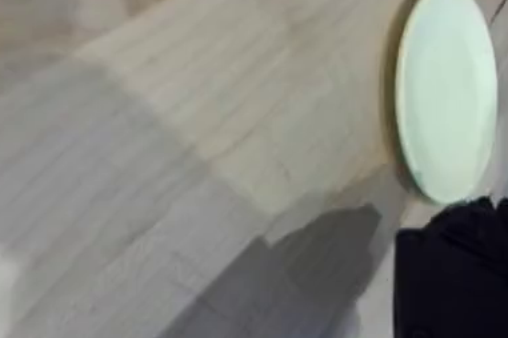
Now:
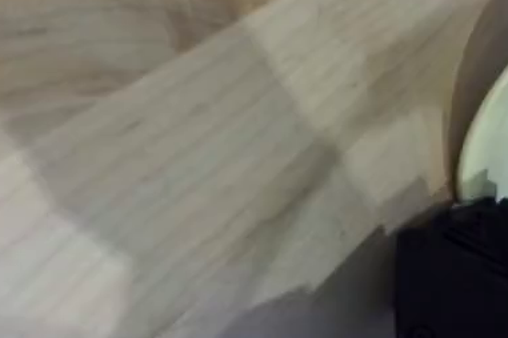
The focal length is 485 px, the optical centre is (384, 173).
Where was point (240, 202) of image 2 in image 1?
[193, 137]
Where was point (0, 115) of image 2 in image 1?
[4, 57]
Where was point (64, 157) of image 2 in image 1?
[52, 91]
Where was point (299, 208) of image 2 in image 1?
[244, 146]
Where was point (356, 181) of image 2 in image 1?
[294, 128]
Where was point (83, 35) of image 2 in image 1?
[58, 2]
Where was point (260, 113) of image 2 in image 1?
[202, 67]
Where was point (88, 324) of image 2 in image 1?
[80, 221]
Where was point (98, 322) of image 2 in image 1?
[88, 221]
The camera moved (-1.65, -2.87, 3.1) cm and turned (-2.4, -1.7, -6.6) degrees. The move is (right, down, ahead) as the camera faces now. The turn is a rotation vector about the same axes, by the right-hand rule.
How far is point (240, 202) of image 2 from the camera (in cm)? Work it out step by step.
Match in image 1: (193, 137)
Lens distortion: small
Without the rotation = (193, 137) rotated by (2.4, 1.7, 6.6) degrees = (215, 96)
Disparity in y = 96 - 202 = -106 px
Pixels from centre = 96 - 173 = -77 px
Depth = (focal length · move down - pixels from centre · move ahead) / disparity = (485 · (-2.87) - (-77) · 3.1) / (-106) = (-1391.95 - (-238.7)) / (-106) = -1153.25 / (-106) = 10.9 cm
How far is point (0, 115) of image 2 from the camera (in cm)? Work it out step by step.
Match in image 1: (4, 57)
Lens distortion: small
Without the rotation = (4, 57) rotated by (2.4, 1.7, 6.6) degrees = (39, -4)
Disparity in y = -4 - 115 = -119 px
Pixels from centre = -4 - 173 = -177 px
Depth = (focal length · move down - pixels from centre · move ahead) / disparity = (485 · (-2.87) - (-177) · 3.1) / (-119) = (-1391.95 - (-548.7)) / (-119) = -843.25 / (-119) = 7.1 cm
